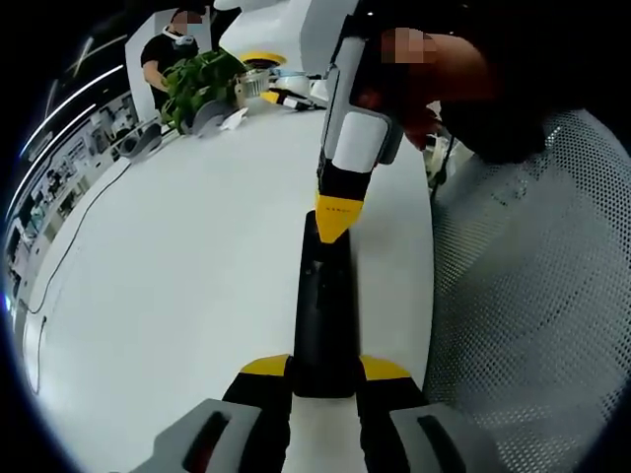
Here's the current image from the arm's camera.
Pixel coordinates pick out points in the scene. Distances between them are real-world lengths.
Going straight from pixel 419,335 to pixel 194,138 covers 57.5 cm.
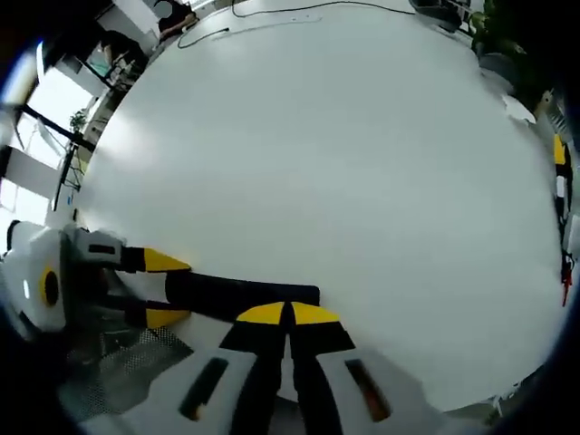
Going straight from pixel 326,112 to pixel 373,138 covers 5.4 cm.
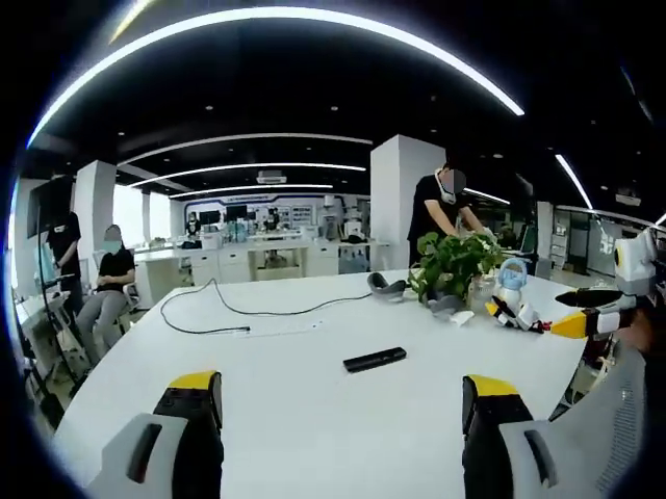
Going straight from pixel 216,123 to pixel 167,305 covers 220.1 cm.
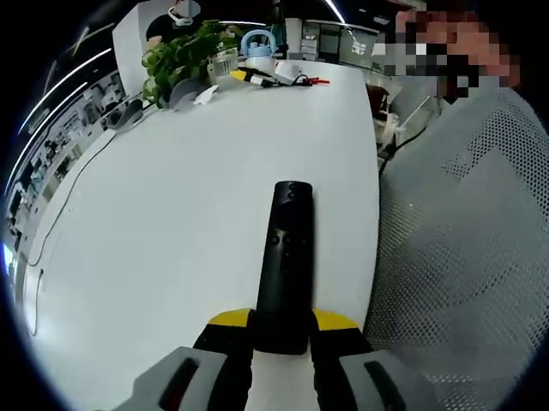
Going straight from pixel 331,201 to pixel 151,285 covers 19.1 cm.
